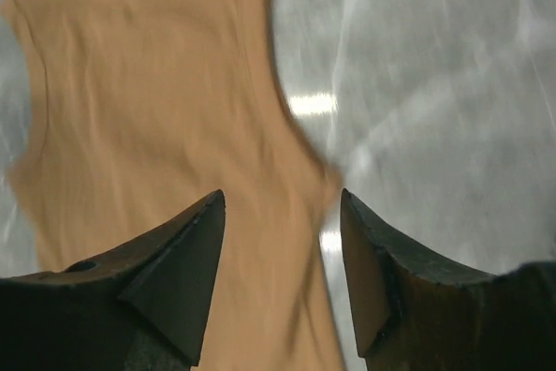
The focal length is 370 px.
Measured left/right from the fingertips, the tan fabric at (160,111) sits 12 centimeters to the left.
The camera is separated from the tan fabric at (160,111) by 33 centimeters.
